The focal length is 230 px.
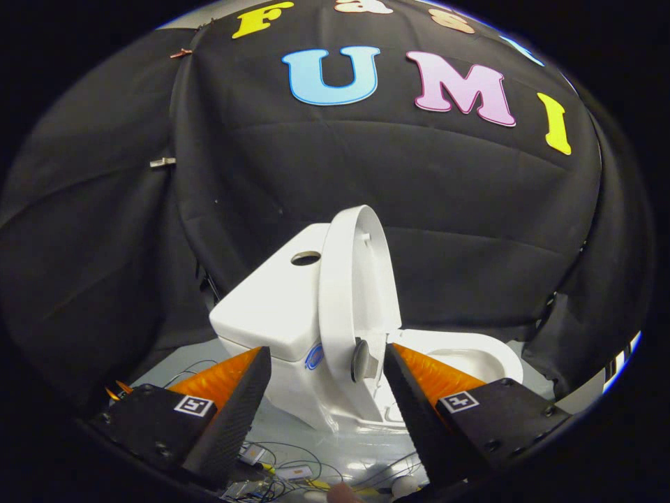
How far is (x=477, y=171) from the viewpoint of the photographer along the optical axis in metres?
0.59

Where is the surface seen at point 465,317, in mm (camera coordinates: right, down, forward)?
(585, 328, 859)

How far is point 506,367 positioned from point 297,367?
0.56 m

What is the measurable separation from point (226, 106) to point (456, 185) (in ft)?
2.84

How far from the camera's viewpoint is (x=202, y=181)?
2.419ft

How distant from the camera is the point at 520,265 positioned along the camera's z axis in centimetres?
69.4

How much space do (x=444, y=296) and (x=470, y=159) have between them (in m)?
0.59

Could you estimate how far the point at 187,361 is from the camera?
31.27 inches

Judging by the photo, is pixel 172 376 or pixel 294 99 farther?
pixel 172 376

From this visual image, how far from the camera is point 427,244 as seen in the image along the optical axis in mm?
745

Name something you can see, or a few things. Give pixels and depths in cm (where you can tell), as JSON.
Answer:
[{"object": "small silver metal clip", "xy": [162, 162], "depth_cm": 61.5}, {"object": "black wall cloth", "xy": [85, 244]}, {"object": "toilet", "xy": [295, 328], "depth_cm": 20.6}, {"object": "pale glossy floor", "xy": [350, 447]}]

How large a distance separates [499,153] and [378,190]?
1.500 feet

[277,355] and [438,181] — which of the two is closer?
[277,355]

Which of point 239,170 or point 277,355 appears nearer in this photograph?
point 277,355

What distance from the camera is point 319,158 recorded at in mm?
672

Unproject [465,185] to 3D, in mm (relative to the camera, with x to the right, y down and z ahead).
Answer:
(421, -247, 622)

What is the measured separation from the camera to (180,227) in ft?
2.58

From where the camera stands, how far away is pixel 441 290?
0.82 metres
